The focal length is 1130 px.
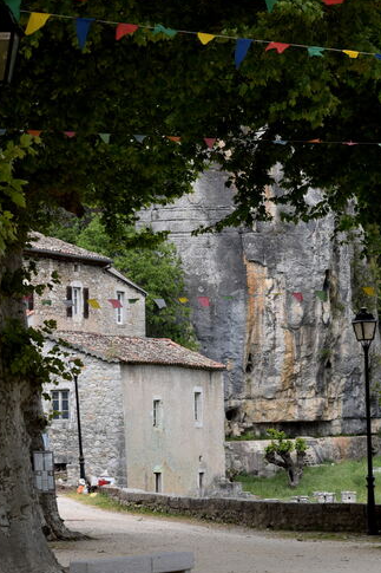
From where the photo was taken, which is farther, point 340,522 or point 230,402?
point 230,402

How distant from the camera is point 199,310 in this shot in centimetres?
5853

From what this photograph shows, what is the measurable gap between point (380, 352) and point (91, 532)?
132 feet

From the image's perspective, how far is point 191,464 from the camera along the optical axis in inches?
1793

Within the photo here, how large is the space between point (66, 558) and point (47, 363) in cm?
433

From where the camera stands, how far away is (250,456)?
56.4 metres

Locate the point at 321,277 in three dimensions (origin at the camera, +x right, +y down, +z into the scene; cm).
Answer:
(669, -48, 5792)

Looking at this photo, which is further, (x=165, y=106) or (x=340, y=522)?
(x=340, y=522)

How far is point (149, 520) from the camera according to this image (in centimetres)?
2650

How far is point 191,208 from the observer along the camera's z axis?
57622 millimetres

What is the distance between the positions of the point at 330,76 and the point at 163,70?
1.81m

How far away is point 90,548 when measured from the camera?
18401mm

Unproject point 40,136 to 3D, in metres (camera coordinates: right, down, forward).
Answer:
(-1.74, -1.74, 13.19)

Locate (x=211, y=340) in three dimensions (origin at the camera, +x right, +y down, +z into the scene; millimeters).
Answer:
(1099, 2808, 58543)

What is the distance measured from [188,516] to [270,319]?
31941mm

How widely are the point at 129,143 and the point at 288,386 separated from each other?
4419 cm

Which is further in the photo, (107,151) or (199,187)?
(199,187)

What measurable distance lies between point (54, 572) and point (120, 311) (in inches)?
1567

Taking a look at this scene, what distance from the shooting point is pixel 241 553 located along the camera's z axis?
56.1 ft

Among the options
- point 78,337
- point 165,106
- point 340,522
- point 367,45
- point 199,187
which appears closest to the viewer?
point 367,45

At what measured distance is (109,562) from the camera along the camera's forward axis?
11084mm

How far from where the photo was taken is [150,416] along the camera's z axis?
140 ft

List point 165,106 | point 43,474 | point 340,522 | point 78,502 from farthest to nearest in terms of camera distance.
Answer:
1. point 78,502
2. point 340,522
3. point 43,474
4. point 165,106
